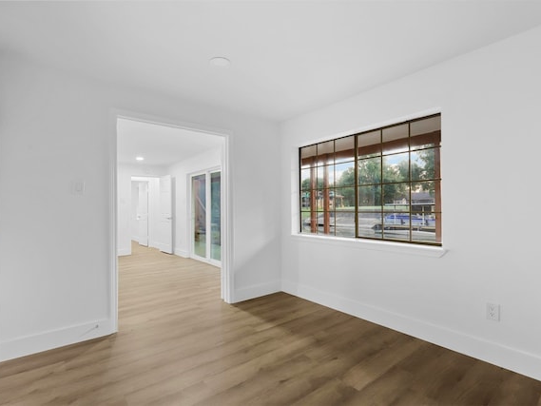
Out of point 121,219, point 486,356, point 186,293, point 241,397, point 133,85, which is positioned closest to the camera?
point 241,397

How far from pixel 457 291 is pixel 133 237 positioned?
419 inches

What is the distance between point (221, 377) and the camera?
2123 mm

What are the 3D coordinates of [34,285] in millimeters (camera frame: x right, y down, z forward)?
(-2014, 707, 2458)

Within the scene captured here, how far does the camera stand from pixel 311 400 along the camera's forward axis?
1888 millimetres

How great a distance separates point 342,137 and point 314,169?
623 millimetres

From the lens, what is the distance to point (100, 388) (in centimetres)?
197

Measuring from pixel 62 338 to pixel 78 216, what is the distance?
1.09 metres

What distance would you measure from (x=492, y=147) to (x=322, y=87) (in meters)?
1.61

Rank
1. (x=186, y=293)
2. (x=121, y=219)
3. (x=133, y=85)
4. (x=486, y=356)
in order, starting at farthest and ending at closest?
(x=121, y=219)
(x=186, y=293)
(x=133, y=85)
(x=486, y=356)

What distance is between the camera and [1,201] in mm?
2322

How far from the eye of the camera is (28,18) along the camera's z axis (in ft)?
6.29

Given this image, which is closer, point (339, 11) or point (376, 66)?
point (339, 11)

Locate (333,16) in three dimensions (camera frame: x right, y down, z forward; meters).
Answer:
(0.41, -1.24, 1.99)

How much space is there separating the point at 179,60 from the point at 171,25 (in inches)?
18.9

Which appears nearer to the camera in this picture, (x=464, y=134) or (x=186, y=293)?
(x=464, y=134)

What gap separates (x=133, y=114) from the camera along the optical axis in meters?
3.01

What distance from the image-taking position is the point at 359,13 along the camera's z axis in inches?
77.4

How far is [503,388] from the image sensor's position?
2.05 metres

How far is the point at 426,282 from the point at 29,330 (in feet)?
11.5

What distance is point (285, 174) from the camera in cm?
425

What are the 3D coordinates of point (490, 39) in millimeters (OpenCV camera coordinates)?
(1667, -1244, 2314)

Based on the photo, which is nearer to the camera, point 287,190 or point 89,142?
point 89,142
